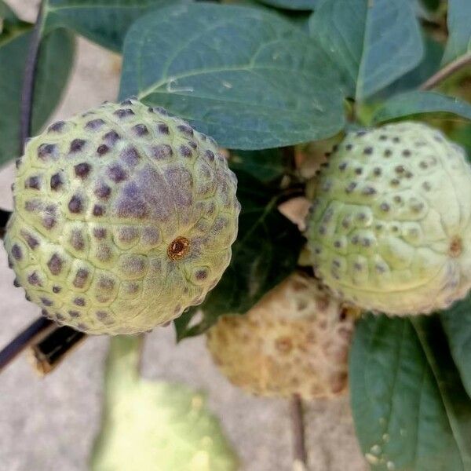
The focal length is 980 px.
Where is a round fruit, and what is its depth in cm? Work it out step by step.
Pixel: (120, 220)
Edges: (31, 300), (207, 137)
Apparent size = sqrt((207 - 31)**2 + (300 - 137)**2) = 240 px
Actual size ~ 3.3 cm
Distance from the camera = focal length * actual size / apparent size = 980 * 3.3 / 240 = 13.5 cm
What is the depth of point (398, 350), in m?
0.183
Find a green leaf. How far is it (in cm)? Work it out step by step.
Pixel: (249, 258)
Edges: (198, 334), (277, 192)
Apparent size = sqrt((277 - 198)**2 + (334 - 192)**2) = 162 px
Actual size ~ 3.0 cm
Distance from the camera = focal length * actual size / apparent size = 980 * 3.0 / 162 = 18.1 cm
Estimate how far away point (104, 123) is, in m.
0.135
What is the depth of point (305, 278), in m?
0.189
